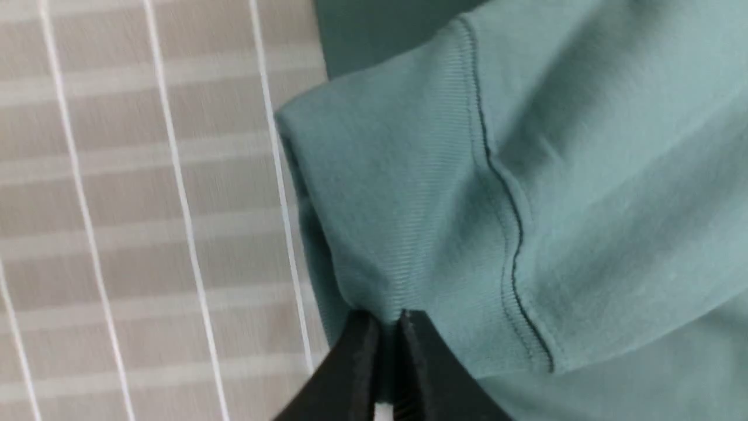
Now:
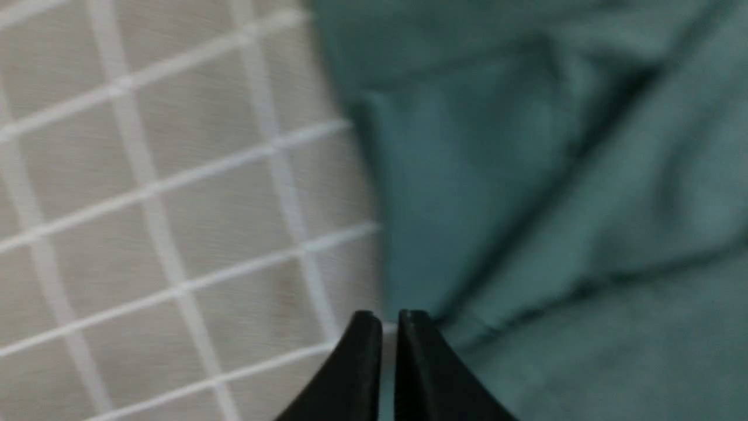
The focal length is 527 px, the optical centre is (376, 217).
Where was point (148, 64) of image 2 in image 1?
[202, 135]
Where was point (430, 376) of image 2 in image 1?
on the gripper
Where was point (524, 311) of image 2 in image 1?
hidden
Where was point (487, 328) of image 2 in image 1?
hidden
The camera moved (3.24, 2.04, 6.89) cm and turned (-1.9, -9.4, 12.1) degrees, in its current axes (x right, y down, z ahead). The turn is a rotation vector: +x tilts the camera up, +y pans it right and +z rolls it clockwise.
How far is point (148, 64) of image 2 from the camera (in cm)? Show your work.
In image 1: (202, 135)
Lens distortion: small
Corrected for the turn = (202, 135) rotated by (1.9, 9.4, -12.1) degrees = (278, 149)
Disparity in x = 278 − 148 = 130 px
Pixels from centre = 278 − 376 = -98 px
Depth = (focal length × move right − pixels from centre × move ahead) / disparity = (527 × 3.24 − (-98) × 6.89) / 130 = (1707.48 − (-675.22)) / 130 = 2382.7 / 130 = 18.3 cm
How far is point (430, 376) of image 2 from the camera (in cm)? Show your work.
In image 1: it moves with the camera, so can't triangulate
Depth by eye ≈ 8.6 cm
